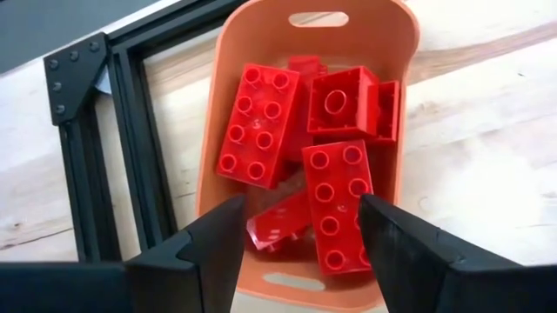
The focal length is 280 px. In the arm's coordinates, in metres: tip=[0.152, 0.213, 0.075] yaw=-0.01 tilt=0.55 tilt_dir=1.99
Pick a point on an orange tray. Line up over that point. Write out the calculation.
Orange tray: pixel (228, 96)
Where the gripper would land: (318, 206)
Error right in the picture: about -0.051 m
Error up in the picture: about 0.063 m
Picture right, in the arm's axes = (cos(yaw), sin(yaw)) = (cos(-0.01), sin(-0.01)) = (1.000, -0.010)
Picture up, in the arm's axes = (-sin(yaw), cos(yaw)) = (0.010, 1.000)
Move = error right * picture right + error up * picture up = -0.051 * (1.000, -0.010) + 0.063 * (0.010, 1.000) = (-0.050, 0.064) m
New position = tip + move = (0.152, 0.213) + (-0.050, 0.064) = (0.102, 0.277) m
Distance to move = sqrt((-0.050)^2 + 0.064^2) = 0.081 m
Lined up already (within 0.02 m)? 0.081 >= 0.02, so no
